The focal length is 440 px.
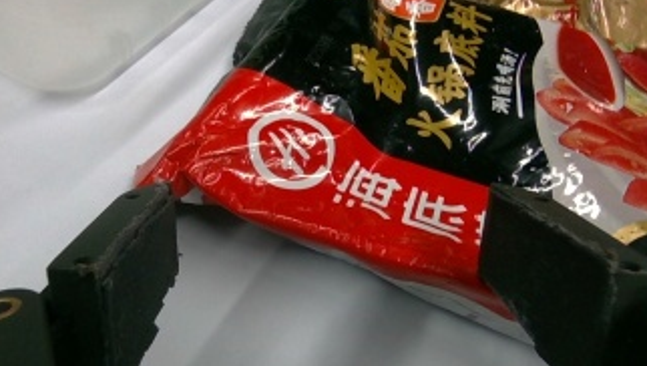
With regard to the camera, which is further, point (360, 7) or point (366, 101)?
point (360, 7)

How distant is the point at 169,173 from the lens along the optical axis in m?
0.120

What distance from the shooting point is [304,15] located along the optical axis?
0.536ft

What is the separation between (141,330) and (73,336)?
1.3 centimetres

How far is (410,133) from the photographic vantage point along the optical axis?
0.494 feet

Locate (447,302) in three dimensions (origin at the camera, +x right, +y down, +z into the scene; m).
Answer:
(0.034, 0.033, 0.124)

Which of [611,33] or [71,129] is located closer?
[71,129]

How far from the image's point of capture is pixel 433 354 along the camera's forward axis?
0.129 m

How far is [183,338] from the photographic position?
0.122 metres

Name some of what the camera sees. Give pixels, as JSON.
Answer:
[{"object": "clear plastic tub", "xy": [69, 43]}]

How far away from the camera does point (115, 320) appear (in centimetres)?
6.4

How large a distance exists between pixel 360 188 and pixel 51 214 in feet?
0.336

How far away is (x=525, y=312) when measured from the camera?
0.272ft

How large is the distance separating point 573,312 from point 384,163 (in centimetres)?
7.7

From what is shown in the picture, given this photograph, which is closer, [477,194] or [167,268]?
[167,268]

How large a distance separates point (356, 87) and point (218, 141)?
0.052 m

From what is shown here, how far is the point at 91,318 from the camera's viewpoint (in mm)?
62

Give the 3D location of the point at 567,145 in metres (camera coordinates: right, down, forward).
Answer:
(0.077, -0.012, 0.143)
